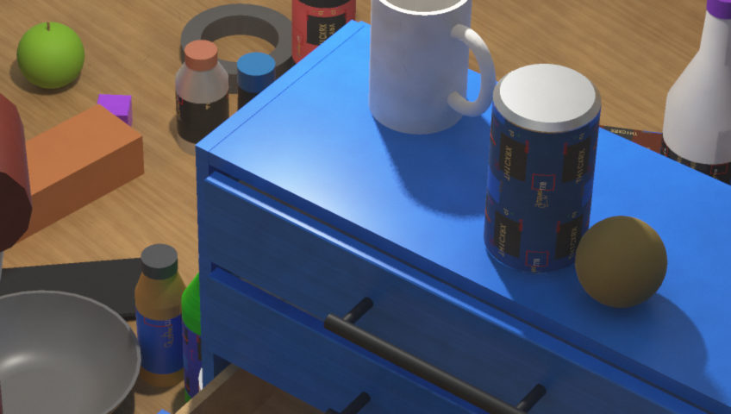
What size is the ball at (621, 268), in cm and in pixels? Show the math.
True span ≈ 5.6 cm
Opposite edges: (621, 216), (621, 307)
Span in the image = 307 - 216 = 91 px
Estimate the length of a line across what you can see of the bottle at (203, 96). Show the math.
True span ≈ 4.8 cm
Opposite edges: (176, 98), (229, 96)
Span in the image = √((229 - 176)² + (98 - 96)²) = 53 px
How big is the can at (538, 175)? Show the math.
True span ≈ 13.3 cm
Opposite edges: (529, 272), (550, 64)
Span in the image = √((550 - 529)² + (272 - 64)²) = 209 px
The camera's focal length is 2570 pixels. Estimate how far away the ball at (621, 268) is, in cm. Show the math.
Distance from the camera = focal length · true span / span in the image = 2570 · 5.6 / 91 = 158.2 cm
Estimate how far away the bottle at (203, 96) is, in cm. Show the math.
Distance from the camera = focal length · true span / span in the image = 2570 · 4.8 / 53 = 232.8 cm
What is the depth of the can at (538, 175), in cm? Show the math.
Distance from the camera = focal length · true span / span in the image = 2570 · 13.3 / 209 = 163.5 cm
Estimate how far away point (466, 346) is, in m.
1.629
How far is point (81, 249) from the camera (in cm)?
229.0
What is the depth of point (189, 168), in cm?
237.9
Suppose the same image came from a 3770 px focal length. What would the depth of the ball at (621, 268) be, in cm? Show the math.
Distance from the camera = focal length · true span / span in the image = 3770 · 5.6 / 91 = 232.0 cm
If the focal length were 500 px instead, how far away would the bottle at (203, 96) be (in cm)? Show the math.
Distance from the camera = focal length · true span / span in the image = 500 · 4.8 / 53 = 45.3 cm
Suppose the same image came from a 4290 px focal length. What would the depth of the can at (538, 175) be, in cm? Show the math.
Distance from the camera = focal length · true span / span in the image = 4290 · 13.3 / 209 = 273.0 cm
